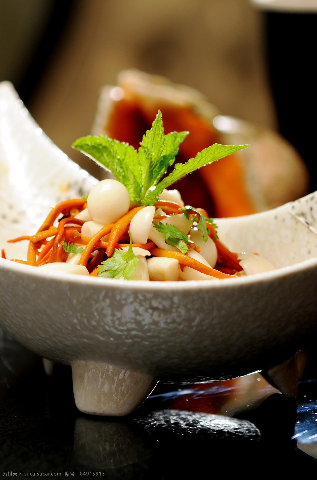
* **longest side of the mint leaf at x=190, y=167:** 0.04 m
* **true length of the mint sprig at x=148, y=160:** 0.07 m
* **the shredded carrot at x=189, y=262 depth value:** 0.25 m
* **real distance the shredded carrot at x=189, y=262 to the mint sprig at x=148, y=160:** 0.04 m
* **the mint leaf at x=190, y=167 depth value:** 0.26 m
